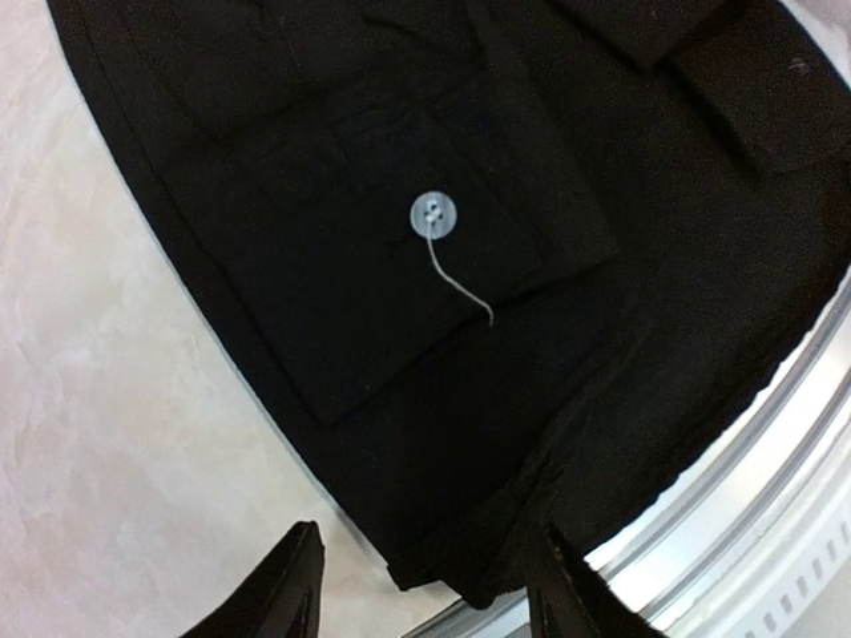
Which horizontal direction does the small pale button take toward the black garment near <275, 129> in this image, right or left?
left
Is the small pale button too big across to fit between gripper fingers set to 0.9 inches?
no
